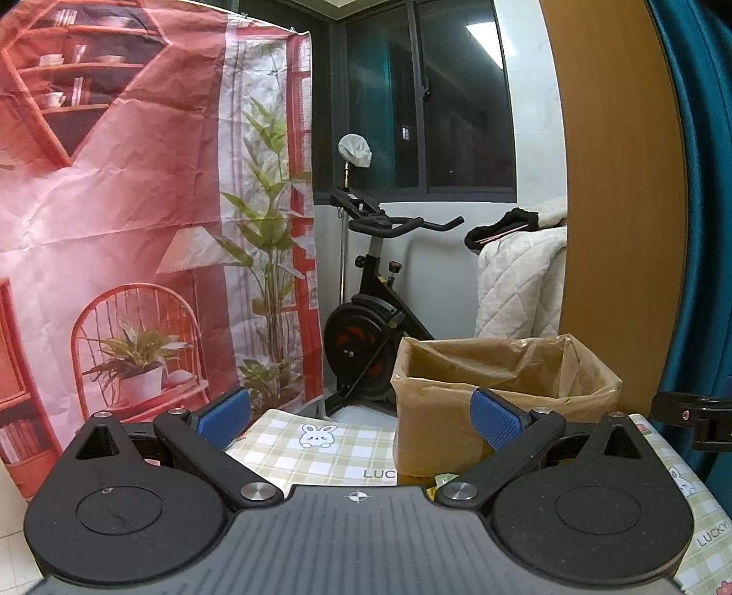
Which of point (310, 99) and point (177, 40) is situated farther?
point (310, 99)

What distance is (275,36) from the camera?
932mm

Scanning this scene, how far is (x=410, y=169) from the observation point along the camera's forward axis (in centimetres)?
171.1

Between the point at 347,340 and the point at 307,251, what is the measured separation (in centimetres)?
52.6

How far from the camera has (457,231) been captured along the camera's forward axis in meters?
1.481

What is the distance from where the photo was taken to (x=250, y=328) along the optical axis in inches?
43.76

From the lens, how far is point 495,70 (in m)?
1.271

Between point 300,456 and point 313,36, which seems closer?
point 300,456

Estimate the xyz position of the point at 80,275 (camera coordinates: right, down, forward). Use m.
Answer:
(-0.696, -0.085, 0.643)

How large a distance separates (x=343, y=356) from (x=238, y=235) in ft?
2.754

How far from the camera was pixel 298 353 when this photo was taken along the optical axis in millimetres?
1294

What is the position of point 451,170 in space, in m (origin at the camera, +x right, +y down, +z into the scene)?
(0.451, -0.692, 1.569)

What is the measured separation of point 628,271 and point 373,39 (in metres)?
1.902

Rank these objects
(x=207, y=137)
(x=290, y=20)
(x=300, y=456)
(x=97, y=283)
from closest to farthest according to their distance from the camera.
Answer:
(x=300, y=456)
(x=97, y=283)
(x=207, y=137)
(x=290, y=20)

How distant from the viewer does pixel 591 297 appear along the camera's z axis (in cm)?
68.8

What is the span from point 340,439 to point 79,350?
0.695m

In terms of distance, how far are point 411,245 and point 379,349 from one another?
544 millimetres

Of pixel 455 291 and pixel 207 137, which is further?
pixel 455 291

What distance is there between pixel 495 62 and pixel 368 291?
130.8 cm

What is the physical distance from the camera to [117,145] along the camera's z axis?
0.648 meters

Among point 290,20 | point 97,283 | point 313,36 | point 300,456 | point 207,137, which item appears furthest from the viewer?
point 313,36

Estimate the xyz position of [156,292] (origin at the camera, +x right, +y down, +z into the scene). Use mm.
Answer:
(-562, -48, 832)

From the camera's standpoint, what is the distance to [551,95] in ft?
3.447
